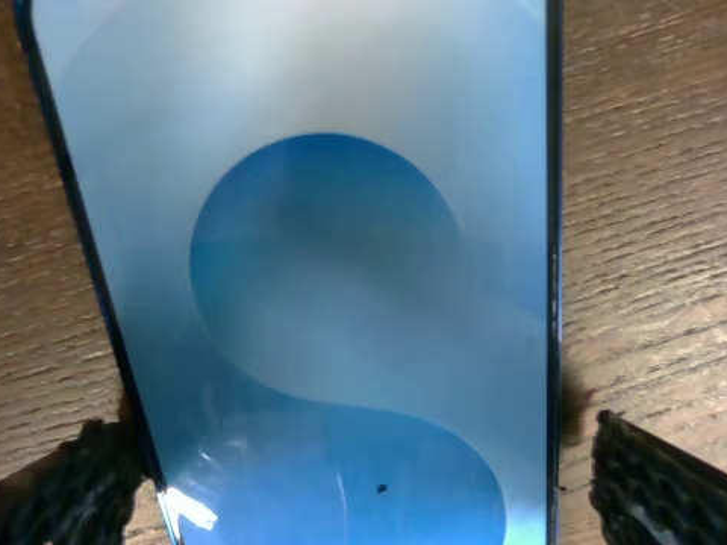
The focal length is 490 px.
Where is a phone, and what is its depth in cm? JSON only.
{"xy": [305, 143], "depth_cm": 7.5}
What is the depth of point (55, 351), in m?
0.094
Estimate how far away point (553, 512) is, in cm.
10.3
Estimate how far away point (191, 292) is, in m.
0.082
